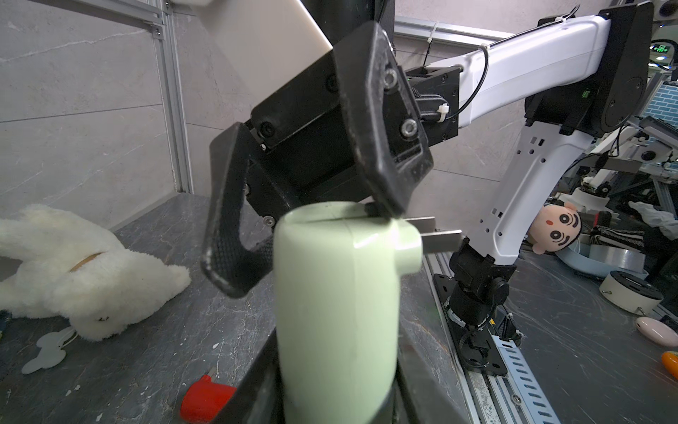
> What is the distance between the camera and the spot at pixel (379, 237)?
64 mm.
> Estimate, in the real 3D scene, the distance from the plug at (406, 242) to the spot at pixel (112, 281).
407 mm.
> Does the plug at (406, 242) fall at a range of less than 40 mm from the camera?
No.
